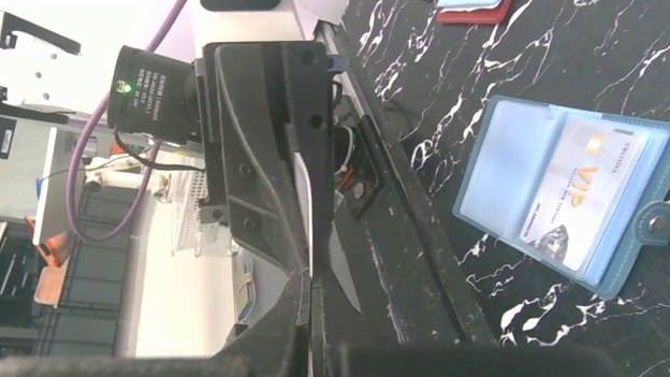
By true physical size, the smaller of the thin credit card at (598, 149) and the light-blue card holder at (522, 126) is the thin credit card.
From the thin credit card at (598, 149), the spot where the light-blue card holder at (522, 126) is lies, in the camera's frame, 22 mm to the left, 26 mm up and 58 mm forward.
